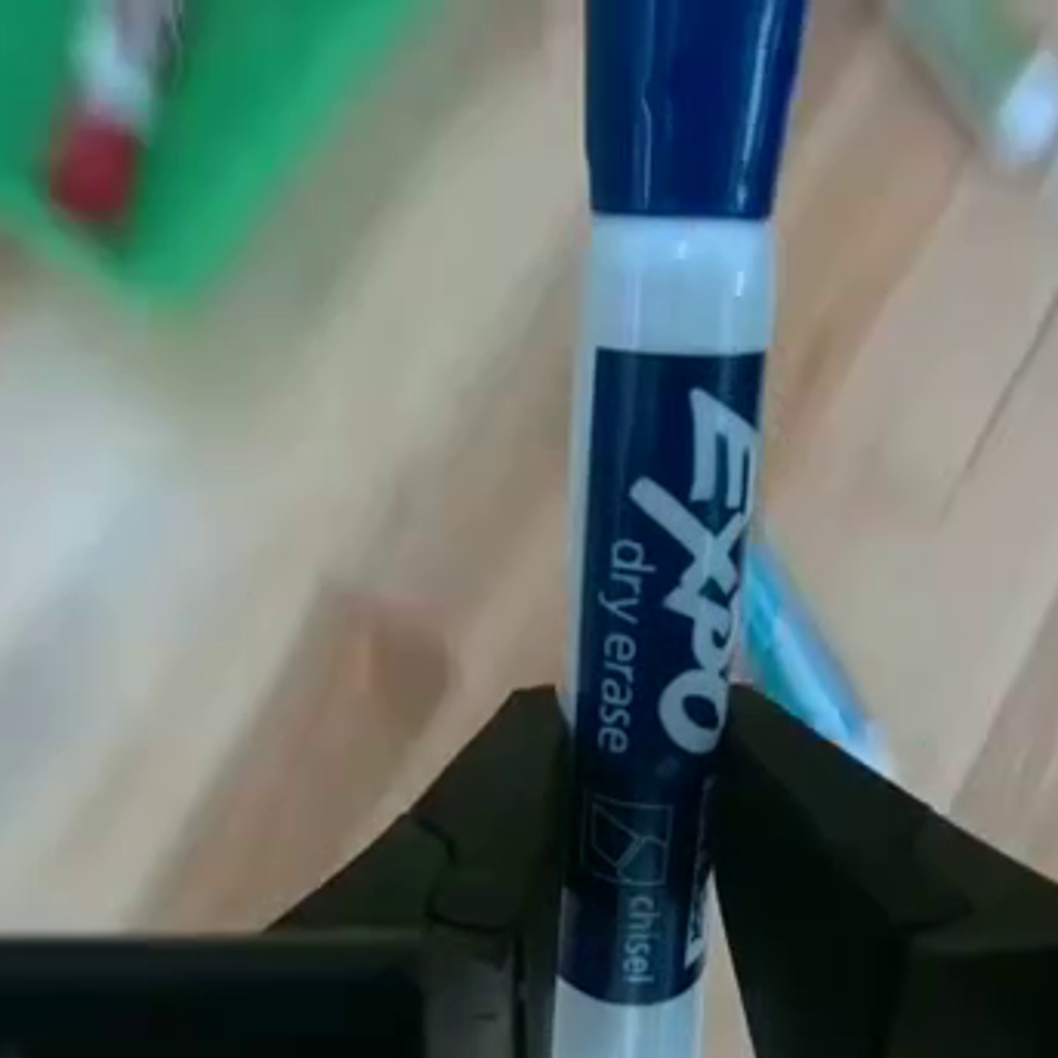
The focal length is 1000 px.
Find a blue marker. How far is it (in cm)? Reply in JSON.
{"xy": [689, 60], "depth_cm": 7.3}
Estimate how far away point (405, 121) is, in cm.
24.6
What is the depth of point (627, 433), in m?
0.08
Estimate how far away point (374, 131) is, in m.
0.24
